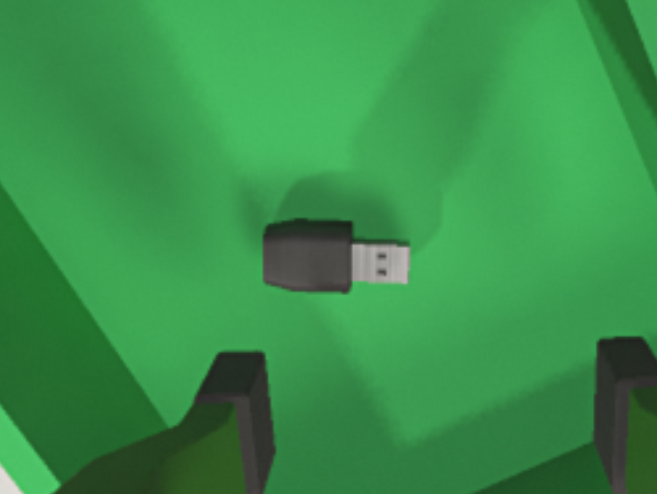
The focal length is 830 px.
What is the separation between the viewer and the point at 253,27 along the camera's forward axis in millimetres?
166

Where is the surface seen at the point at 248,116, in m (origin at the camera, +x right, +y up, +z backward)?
(-0.016, 0.026, -0.172)

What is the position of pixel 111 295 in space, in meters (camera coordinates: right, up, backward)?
(-0.047, -0.011, -0.187)

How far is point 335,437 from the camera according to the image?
194 mm

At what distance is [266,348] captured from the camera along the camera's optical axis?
0.618 ft

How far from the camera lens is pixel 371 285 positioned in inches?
7.14

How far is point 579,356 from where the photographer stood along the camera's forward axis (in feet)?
0.60

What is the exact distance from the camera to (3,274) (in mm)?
168

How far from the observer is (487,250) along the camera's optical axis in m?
0.18

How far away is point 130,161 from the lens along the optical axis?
177 mm

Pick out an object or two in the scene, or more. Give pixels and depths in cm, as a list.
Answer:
- tray [248, 59]: 16.8 cm
- plug [329, 256]: 16.9 cm

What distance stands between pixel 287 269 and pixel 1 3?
0.246ft
